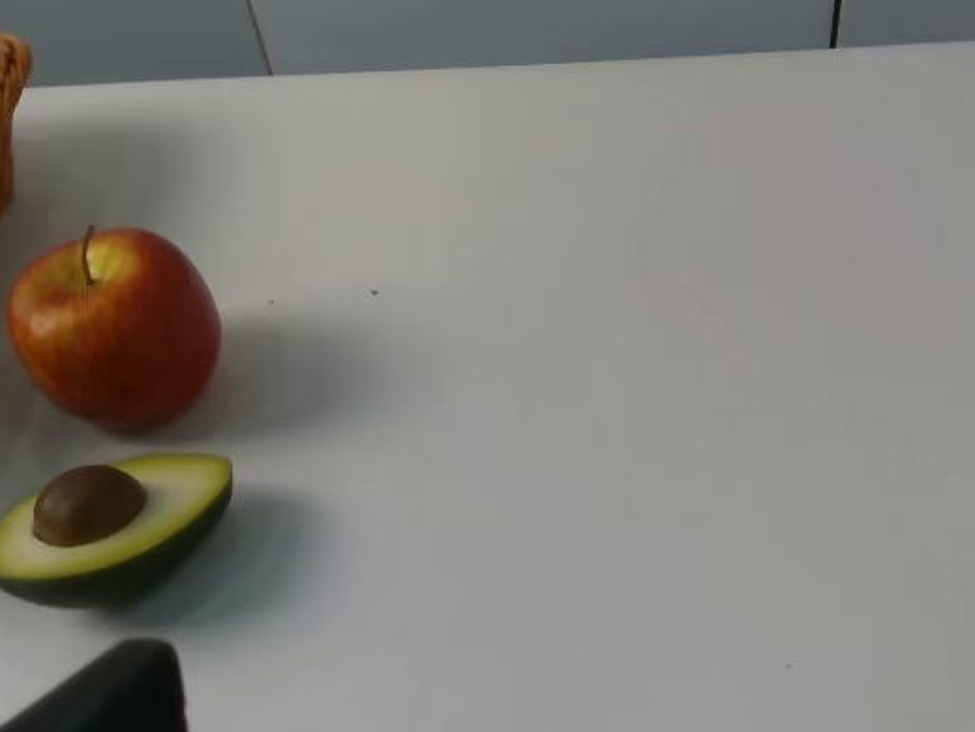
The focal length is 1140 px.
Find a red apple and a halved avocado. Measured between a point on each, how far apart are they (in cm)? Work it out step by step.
Red apple: at (113, 327), depth: about 46.3 cm
Halved avocado: at (107, 522), depth: about 42.3 cm
Offset in the image plane: about 7.5 cm
Depth offset = 46.3 - 42.3 = 4.0 cm
Distance = sqrt(offset in the image plane^2 + depth offset^2) = sqrt(7.5^2 + 4.0^2) = 8.5 cm
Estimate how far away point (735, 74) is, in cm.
67.1
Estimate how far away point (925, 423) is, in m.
0.484
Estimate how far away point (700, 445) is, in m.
0.480
